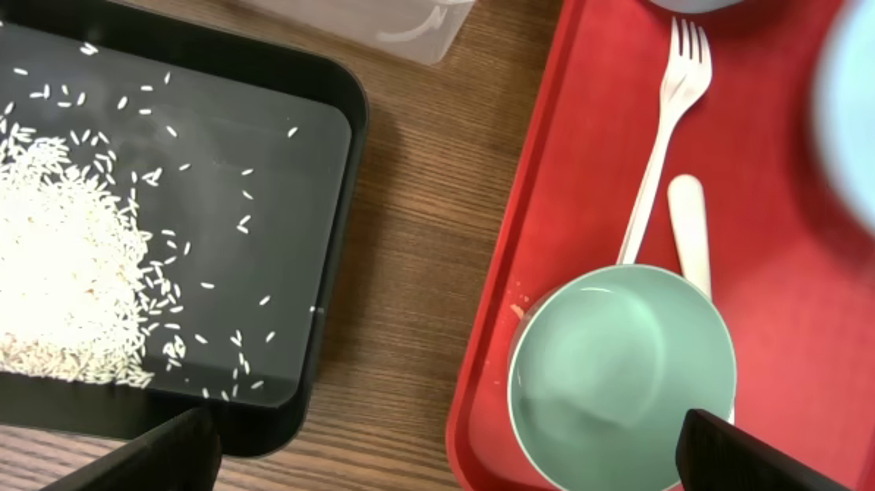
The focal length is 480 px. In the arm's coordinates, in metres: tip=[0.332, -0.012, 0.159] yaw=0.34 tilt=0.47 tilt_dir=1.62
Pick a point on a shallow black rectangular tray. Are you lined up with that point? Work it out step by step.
Shallow black rectangular tray: pixel (46, 403)
Spot straight below the gripper: (406, 322)
Offset right in the picture ≈ -0.169 m
Offset up in the picture ≈ -0.034 m
Picture right, in the arm's axes = (cos(yaw), sin(yaw)) = (cos(0.34), sin(0.34)) = (0.943, 0.333)
Picture up, in the arm's axes = (-sin(yaw), cos(yaw)) = (-0.333, 0.943)
Move = offset right × picture right + offset up × picture up = -0.169 × (0.943, 0.333) + (-0.034) × (-0.333, 0.943) = (-0.148, -0.088) m
Target = tip + move = (0.332, -0.012) + (-0.148, -0.088) = (0.184, -0.100) m
Length of the move = √((-0.148)² + (-0.088)²) = 0.172 m
Lined up (within 0.02 m)? 0.172 ≥ 0.02, so no
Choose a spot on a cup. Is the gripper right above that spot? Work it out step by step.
Cup: pixel (622, 356)
Spot straight below the gripper: (406, 322)
Offset right in the picture ≈ 0.125 m
Offset up in the picture ≈ -0.021 m
Picture right, in the arm's axes = (cos(yaw), sin(yaw)) = (cos(0.34), sin(0.34)) = (0.943, 0.333)
Picture up, in the arm's axes = (-sin(yaw), cos(yaw)) = (-0.333, 0.943)
Move = offset right × picture right + offset up × picture up = 0.125 × (0.943, 0.333) + (-0.021) × (-0.333, 0.943) = (0.125, 0.022) m
Target = tip + move = (0.332, -0.012) + (0.125, 0.022) = (0.457, 0.010) m
Length of the move = √(0.125² + 0.022²) = 0.127 m
Lined up (within 0.02 m)? 0.127 ≥ 0.02, so no
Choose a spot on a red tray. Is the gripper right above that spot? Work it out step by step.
Red tray: pixel (818, 293)
Spot straight below the gripper: (406, 322)
Offset right in the picture ≈ 0.262 m
Offset up in the picture ≈ 0.015 m
Picture right, in the arm's axes = (cos(yaw), sin(yaw)) = (cos(0.34), sin(0.34)) = (0.943, 0.333)
Picture up, in the arm's axes = (-sin(yaw), cos(yaw)) = (-0.333, 0.943)
Move = offset right × picture right + offset up × picture up = 0.262 × (0.943, 0.333) + 0.015 × (-0.333, 0.943) = (0.242, 0.101) m
Target = tip + move = (0.332, -0.012) + (0.242, 0.101) = (0.574, 0.089) m
Length of the move = √(0.242² + 0.101²) = 0.262 m
Lined up (within 0.02 m)? 0.262 ≥ 0.02, so no
